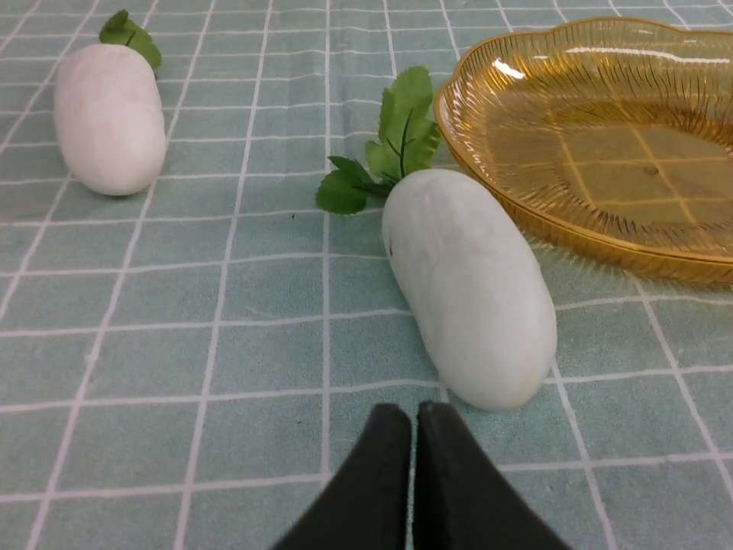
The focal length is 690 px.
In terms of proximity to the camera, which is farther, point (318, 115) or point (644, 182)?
point (318, 115)

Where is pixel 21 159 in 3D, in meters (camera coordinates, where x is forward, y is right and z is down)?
(0.406, -0.196, -0.066)

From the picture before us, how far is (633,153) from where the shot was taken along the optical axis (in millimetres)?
389

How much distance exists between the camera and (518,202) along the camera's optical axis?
299 mm

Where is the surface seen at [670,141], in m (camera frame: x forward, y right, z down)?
(0.397, 0.177, -0.078)

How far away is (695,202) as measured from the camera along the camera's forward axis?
0.353 meters

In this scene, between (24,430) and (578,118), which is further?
(578,118)

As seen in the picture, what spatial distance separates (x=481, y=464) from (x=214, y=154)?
344 millimetres

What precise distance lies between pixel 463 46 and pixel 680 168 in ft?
0.668

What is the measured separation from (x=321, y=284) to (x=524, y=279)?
4.14 inches

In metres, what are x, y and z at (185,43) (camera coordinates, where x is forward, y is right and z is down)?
(0.528, -0.135, -0.173)

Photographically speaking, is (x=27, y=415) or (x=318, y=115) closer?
(x=27, y=415)

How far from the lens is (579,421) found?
257mm

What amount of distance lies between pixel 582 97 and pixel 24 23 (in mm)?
430

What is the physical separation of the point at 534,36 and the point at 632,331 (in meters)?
0.229

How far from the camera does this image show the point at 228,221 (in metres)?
0.355

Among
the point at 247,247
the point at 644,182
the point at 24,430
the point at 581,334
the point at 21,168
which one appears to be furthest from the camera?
the point at 21,168

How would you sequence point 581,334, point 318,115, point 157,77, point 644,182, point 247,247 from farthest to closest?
point 157,77
point 318,115
point 644,182
point 247,247
point 581,334

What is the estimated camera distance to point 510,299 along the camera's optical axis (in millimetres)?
239

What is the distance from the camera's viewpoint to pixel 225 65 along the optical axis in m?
0.499

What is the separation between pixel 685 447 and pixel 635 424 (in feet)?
0.061

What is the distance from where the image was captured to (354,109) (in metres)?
0.443

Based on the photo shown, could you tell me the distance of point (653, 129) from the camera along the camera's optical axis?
40.7 cm
